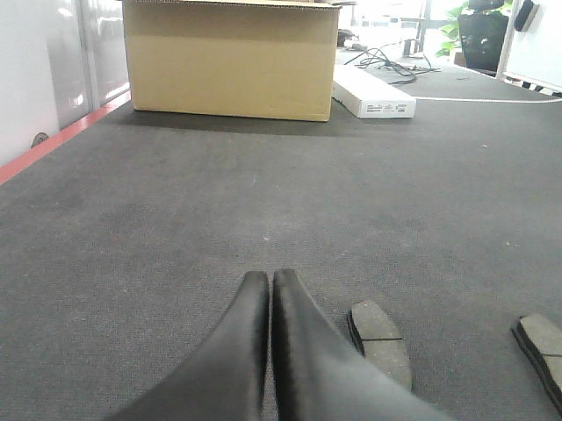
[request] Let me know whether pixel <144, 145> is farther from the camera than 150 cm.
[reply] No.
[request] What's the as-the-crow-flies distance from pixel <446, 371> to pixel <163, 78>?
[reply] 83.7 cm.
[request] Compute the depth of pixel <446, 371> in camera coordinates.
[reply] 32.3 cm.
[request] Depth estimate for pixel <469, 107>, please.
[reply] 118.6 cm.
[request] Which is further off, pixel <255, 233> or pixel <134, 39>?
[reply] Pixel <134, 39>.
